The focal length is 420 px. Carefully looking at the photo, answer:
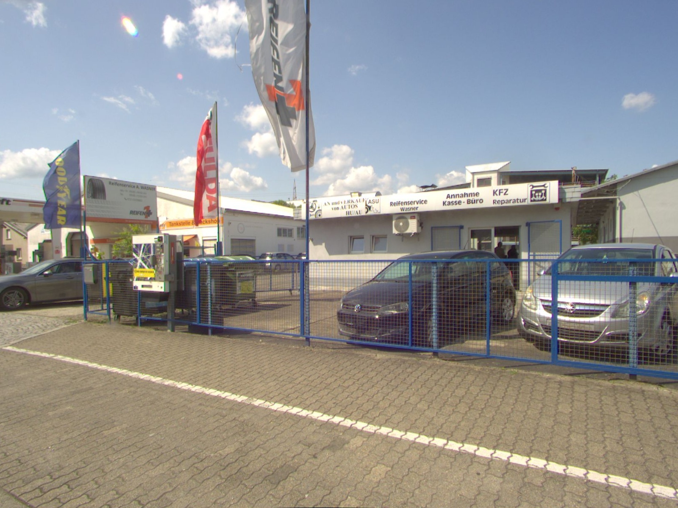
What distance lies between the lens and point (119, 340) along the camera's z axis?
22.6 ft

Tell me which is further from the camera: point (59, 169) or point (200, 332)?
point (59, 169)

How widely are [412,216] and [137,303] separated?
30.7ft

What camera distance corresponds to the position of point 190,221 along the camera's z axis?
31.5 m

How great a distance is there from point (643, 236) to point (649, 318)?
28.1 meters

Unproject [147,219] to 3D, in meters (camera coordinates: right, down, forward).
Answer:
(-4.99, -0.86, 10.64)

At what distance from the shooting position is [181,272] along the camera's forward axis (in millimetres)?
7790

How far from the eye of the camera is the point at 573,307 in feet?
17.4

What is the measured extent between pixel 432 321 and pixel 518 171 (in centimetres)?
7349

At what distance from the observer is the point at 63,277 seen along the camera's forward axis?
12.3 meters

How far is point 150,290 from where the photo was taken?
299 inches

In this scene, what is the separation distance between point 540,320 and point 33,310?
12091mm

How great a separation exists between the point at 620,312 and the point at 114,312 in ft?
30.3

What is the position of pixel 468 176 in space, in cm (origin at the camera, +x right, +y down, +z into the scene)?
(2372, -1373, 7806)

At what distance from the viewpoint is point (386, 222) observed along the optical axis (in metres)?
15.7

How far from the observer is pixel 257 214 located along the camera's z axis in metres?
32.5

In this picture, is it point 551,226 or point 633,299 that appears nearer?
point 633,299

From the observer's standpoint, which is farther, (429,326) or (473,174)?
(473,174)

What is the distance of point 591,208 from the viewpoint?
41231mm

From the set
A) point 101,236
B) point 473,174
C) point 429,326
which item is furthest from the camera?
point 473,174

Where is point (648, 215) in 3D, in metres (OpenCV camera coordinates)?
(19.97, -2.37, 27.84)

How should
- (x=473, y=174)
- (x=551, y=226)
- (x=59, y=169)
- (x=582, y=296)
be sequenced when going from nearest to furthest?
(x=582, y=296) < (x=551, y=226) < (x=59, y=169) < (x=473, y=174)

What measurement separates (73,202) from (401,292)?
53.9ft
